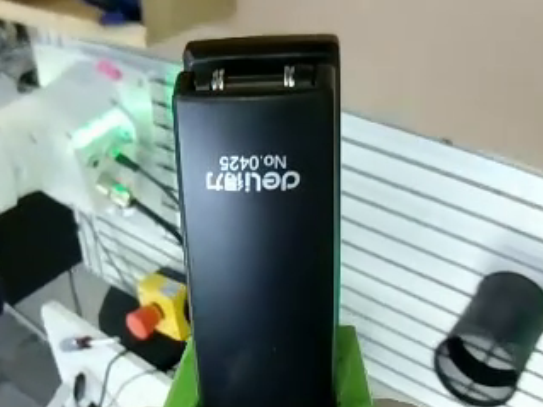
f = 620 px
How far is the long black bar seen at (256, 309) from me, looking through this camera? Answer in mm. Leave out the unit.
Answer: 113
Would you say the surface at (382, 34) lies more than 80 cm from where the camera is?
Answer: no
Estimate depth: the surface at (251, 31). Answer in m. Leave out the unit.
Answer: 0.422
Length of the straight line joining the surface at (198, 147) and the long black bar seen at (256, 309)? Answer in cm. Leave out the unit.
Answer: 3.2
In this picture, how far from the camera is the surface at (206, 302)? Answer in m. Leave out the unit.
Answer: 0.112
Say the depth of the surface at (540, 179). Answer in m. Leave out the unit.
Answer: 0.493
